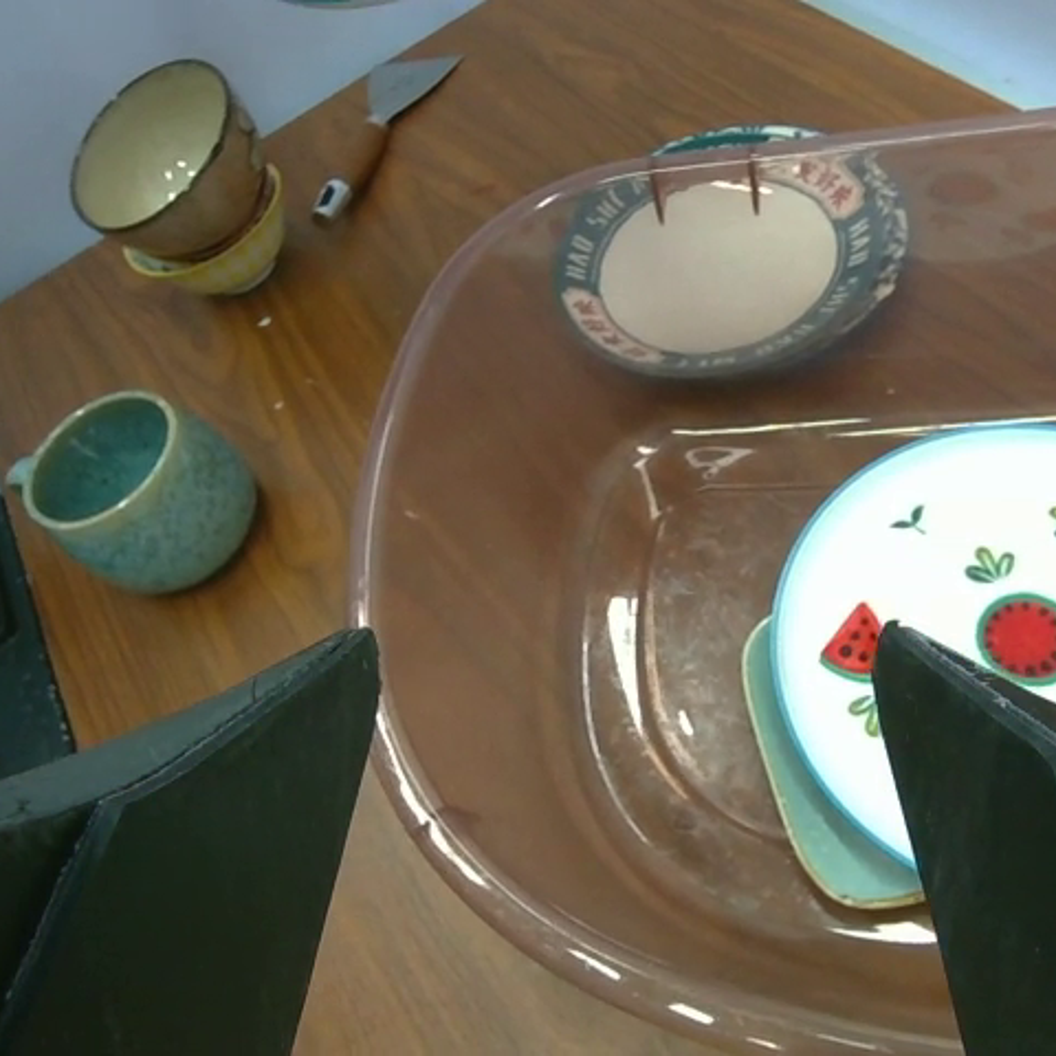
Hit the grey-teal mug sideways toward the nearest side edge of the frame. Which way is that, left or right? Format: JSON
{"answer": "left"}
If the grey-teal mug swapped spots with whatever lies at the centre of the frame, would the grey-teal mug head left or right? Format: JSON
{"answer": "right"}
